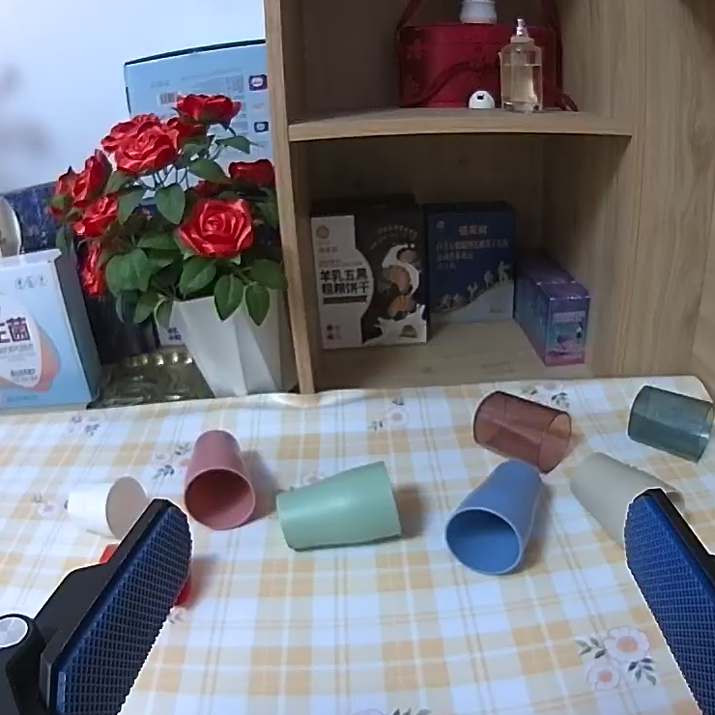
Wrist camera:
The photo shows the translucent grey-green cup at 666,421, relative to the green cup at 350,508, on the right.
In this shot, the vertical image direction of the blue cup at 495,547 with respect to the brown cup at 510,425 is down.
Seen from the camera, the offset of the blue cup at 495,547 from the green cup at 350,508 is 13.0 cm right, 3.8 cm down and 0.0 cm back.
For horizontal centring in the image, the brown cup at 510,425 has to move to the left.
Vertical direction in the photo, the translucent grey-green cup at 666,421 to the blue cup at 495,547: down.
